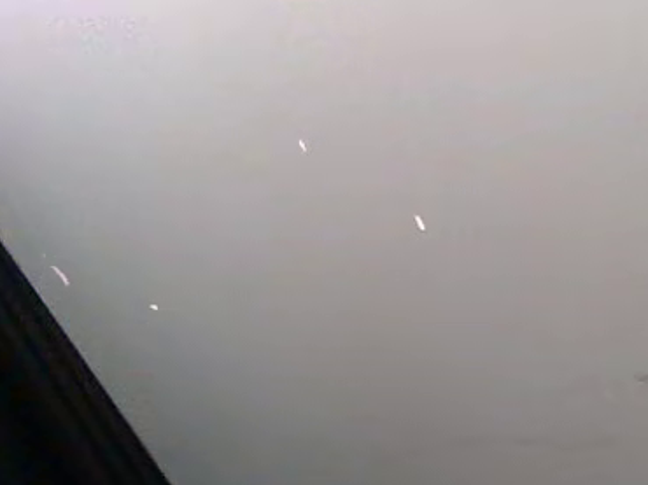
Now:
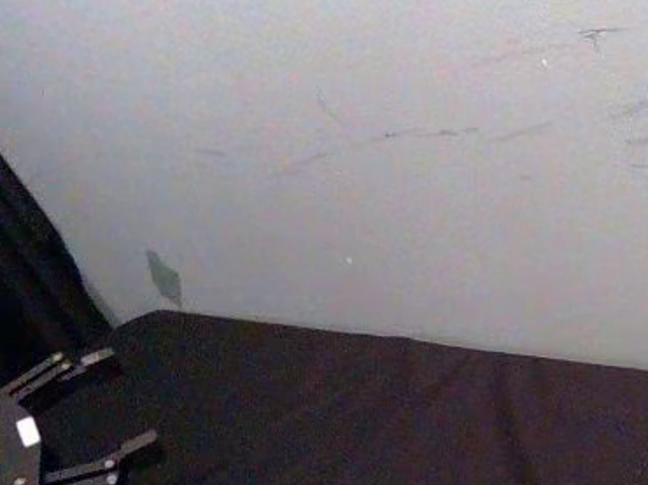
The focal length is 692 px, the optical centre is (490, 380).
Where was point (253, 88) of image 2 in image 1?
[359, 400]
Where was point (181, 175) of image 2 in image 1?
[293, 460]
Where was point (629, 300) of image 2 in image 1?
out of view
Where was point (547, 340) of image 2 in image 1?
out of view
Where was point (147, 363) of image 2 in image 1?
out of view
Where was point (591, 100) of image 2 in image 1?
out of view
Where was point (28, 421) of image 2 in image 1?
out of view
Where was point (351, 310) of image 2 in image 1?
out of view
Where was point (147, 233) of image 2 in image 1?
out of view
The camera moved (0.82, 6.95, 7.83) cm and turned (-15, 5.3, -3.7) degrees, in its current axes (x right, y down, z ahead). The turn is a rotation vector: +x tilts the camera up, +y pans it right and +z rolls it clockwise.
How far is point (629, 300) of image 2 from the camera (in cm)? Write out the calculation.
In image 1: out of view, so can't triangulate
Depth by eye ≈ 45.6 cm
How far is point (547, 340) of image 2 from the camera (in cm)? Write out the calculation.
In image 1: out of view, so can't triangulate
Depth by eye ≈ 52.1 cm
